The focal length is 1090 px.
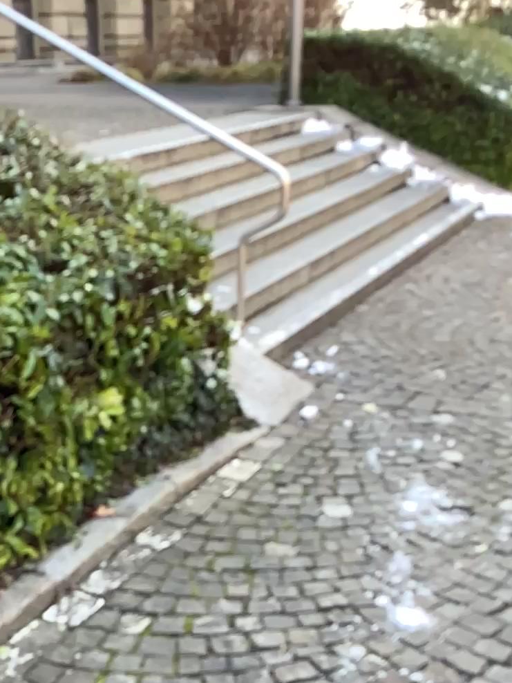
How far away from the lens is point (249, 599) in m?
3.34

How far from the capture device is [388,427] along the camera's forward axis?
4880 millimetres

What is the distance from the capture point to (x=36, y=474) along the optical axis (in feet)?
11.1

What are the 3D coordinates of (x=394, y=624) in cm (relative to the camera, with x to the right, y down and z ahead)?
(41, 83, 321)

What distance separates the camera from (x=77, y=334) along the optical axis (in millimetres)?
3718

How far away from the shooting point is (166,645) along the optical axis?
3050 mm

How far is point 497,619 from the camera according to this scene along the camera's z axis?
3.26 m

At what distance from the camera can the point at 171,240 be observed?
448 cm

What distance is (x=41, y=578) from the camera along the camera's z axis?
3369 millimetres

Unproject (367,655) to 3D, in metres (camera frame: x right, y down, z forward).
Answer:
(0.31, 0.88, 3.03)

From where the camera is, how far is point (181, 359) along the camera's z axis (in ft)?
14.2

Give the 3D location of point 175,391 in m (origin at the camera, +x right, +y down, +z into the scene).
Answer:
(-0.32, 0.20, 4.32)
